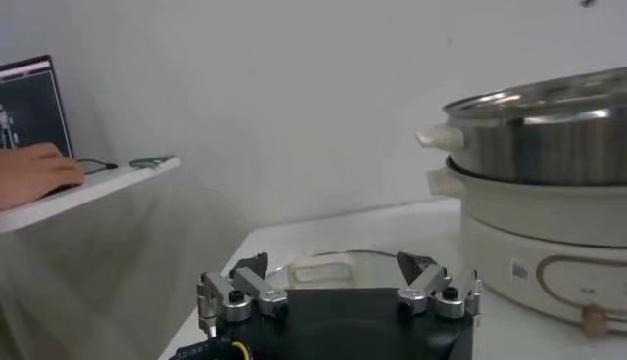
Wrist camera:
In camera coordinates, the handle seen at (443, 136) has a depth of 37.2 centimetres.
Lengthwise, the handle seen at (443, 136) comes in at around 5.2 centimetres.
